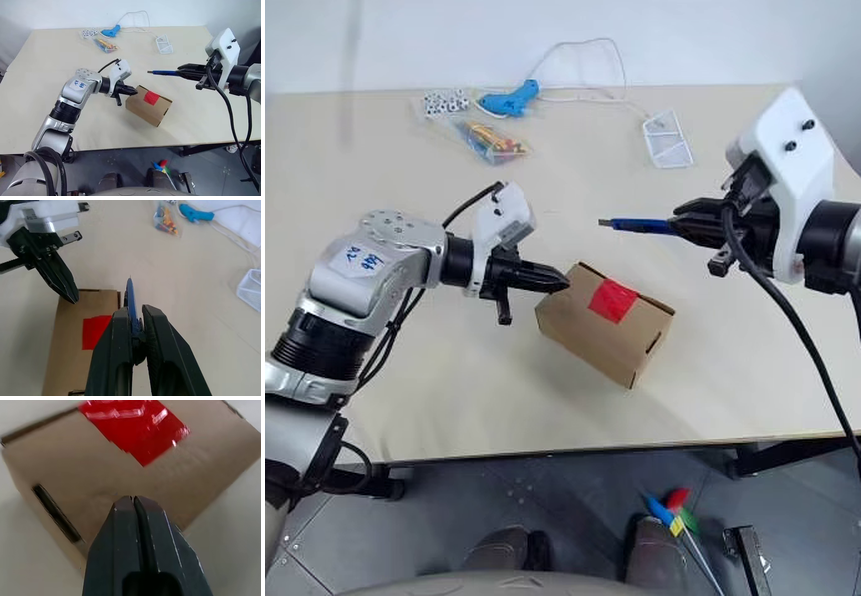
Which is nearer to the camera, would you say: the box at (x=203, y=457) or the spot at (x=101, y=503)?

The spot at (x=101, y=503) is closer to the camera.

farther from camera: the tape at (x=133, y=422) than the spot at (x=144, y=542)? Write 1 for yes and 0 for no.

1

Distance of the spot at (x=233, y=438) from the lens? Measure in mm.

Roughly 139 mm.

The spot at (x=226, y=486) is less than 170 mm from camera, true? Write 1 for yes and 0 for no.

1

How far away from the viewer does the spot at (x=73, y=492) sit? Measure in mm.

Somewhere near 103 mm.

